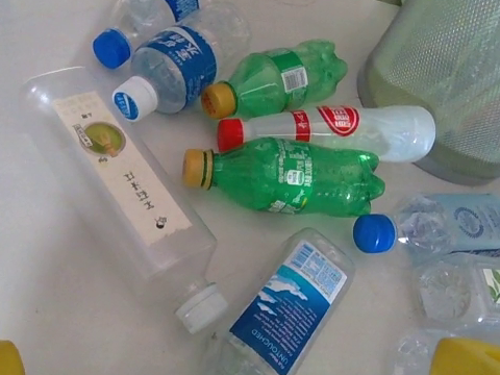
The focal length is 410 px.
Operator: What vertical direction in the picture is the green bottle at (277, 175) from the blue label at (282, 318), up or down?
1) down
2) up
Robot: 2
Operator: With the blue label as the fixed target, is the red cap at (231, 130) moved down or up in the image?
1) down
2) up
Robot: 1
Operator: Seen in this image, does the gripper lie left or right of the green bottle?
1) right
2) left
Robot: 2
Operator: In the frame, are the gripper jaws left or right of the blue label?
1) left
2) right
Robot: 1
